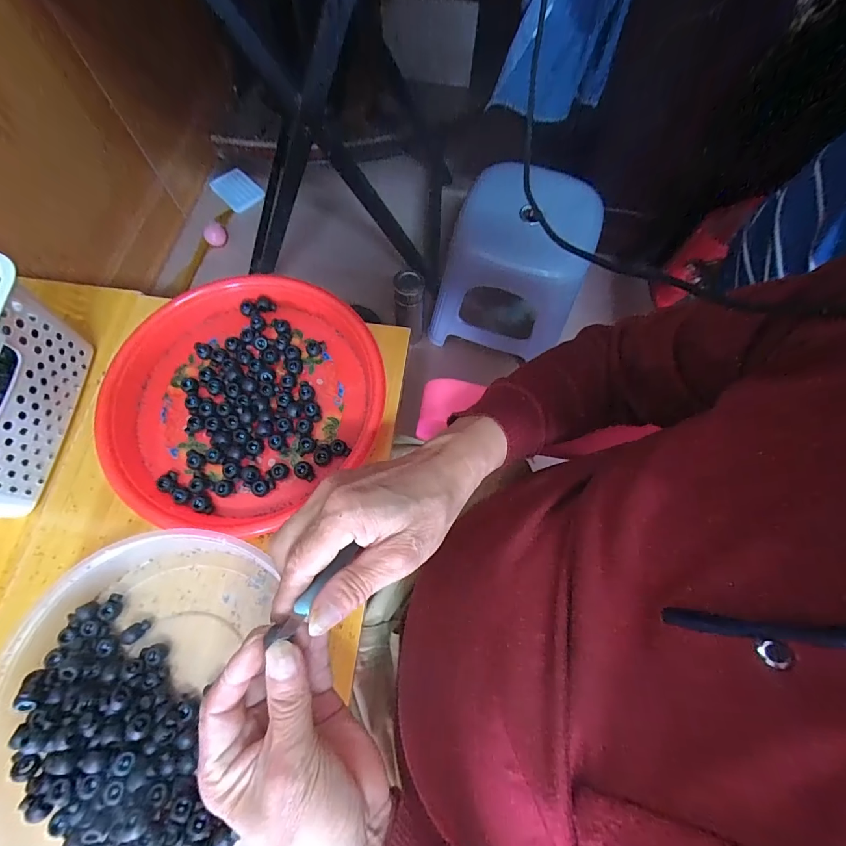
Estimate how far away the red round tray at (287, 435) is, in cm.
38.4
